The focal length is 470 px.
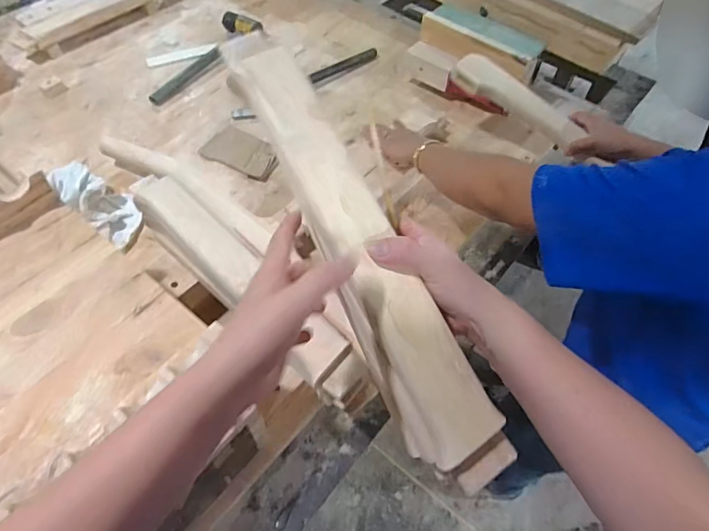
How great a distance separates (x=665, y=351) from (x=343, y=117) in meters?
0.71

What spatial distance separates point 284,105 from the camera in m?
0.38

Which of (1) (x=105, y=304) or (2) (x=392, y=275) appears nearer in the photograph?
(2) (x=392, y=275)

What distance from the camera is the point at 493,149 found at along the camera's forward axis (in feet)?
3.04

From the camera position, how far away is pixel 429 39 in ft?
3.17

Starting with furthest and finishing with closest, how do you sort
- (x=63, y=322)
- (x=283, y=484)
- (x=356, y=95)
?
1. (x=356, y=95)
2. (x=283, y=484)
3. (x=63, y=322)

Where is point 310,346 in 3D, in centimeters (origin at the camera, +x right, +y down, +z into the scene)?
(-4.6, 8.7, 50.3)

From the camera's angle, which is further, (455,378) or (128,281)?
(128,281)

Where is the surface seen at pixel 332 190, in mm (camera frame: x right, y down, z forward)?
(-16, -58, 363)

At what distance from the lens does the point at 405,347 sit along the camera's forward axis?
1.146ft

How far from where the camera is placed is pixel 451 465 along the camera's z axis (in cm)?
33.7

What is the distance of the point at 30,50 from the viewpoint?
1.03 metres

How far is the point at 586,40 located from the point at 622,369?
622 mm

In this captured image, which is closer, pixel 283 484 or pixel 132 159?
pixel 283 484

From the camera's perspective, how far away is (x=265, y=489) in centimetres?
59.9

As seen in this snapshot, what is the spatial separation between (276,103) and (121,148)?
58.5 centimetres

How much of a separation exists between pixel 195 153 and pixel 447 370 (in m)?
0.73

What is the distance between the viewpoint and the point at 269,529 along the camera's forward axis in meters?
0.57

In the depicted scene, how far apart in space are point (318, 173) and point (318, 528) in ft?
3.80

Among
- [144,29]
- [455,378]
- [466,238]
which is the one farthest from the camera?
[144,29]

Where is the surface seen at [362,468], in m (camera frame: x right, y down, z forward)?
(0.023, 0.577, 1.326)

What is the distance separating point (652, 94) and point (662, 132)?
0.17m

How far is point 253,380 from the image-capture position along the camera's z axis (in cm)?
29.5
